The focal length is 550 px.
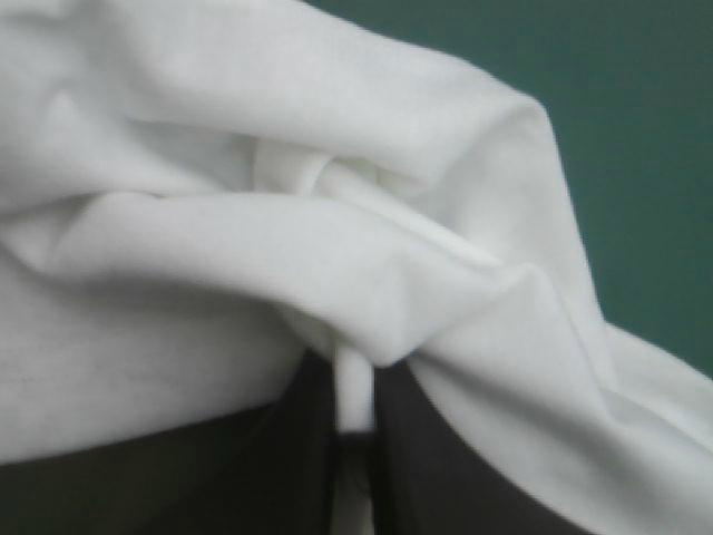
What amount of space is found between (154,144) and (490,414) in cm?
9.7

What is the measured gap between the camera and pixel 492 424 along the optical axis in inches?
4.95

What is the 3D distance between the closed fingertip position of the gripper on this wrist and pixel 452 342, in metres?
0.022

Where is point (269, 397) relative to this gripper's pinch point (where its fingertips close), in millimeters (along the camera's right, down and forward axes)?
(-21, 6, 12)

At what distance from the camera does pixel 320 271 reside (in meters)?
0.115

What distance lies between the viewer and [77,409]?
129 mm

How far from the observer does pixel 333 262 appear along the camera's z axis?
11.6 centimetres

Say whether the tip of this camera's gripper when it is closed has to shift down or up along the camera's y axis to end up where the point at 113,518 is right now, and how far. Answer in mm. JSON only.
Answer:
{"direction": "down", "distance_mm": 35}

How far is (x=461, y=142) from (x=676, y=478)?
8.8cm

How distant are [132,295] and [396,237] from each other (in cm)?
6.1

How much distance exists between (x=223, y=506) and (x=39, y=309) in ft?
0.280

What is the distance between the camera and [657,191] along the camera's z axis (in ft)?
0.430

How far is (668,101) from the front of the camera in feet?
0.428

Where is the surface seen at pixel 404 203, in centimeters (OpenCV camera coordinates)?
(1.2, -0.9, 12.8)

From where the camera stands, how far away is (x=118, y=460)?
131 millimetres

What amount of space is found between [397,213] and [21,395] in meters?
0.095

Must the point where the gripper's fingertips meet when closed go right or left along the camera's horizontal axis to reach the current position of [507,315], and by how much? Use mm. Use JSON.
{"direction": "right", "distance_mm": 33}

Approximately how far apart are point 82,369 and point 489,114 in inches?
4.37

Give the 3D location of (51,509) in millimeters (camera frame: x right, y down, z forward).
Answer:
(-71, 64, 131)

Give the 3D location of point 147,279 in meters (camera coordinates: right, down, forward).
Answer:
(-0.044, 0.008, 0.120)

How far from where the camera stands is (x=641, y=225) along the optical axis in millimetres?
131

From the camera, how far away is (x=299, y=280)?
113mm
